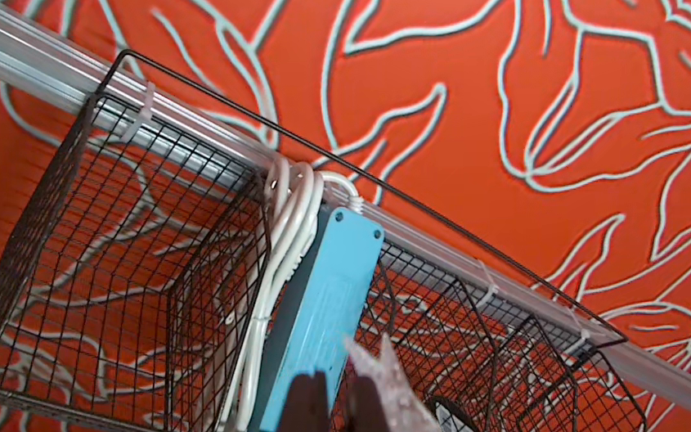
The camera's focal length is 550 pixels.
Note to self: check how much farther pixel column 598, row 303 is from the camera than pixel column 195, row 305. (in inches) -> 5.8 inches.
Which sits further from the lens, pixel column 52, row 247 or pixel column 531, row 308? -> Pixel column 531, row 308.
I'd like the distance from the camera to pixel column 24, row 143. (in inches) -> 15.1 inches.
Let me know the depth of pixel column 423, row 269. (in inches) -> 19.8 inches.
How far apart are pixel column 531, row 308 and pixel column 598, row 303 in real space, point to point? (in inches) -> 4.8 inches.
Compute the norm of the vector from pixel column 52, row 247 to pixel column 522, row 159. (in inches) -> 15.7 inches.
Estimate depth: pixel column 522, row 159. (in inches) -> 19.6 inches.
